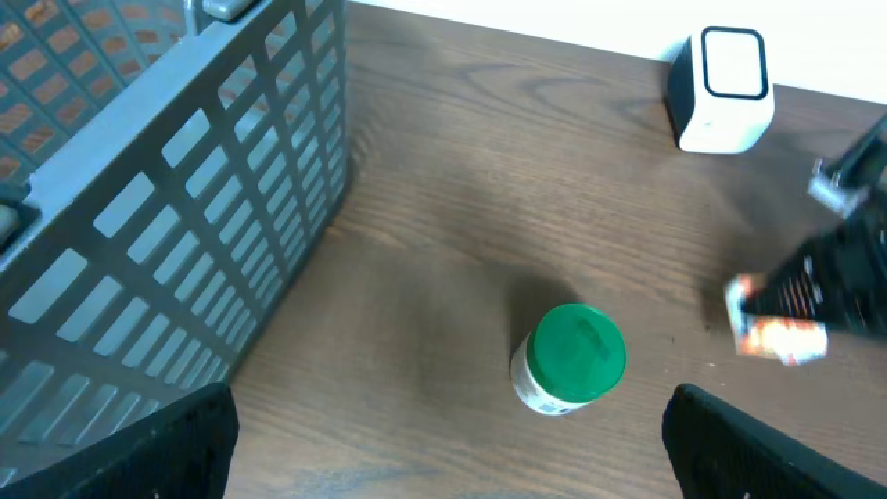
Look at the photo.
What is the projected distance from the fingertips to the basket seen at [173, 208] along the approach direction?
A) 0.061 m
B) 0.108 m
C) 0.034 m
B)
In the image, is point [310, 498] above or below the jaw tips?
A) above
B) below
B)
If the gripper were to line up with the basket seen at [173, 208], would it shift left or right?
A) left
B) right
A)
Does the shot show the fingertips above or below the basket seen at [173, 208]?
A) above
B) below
B)
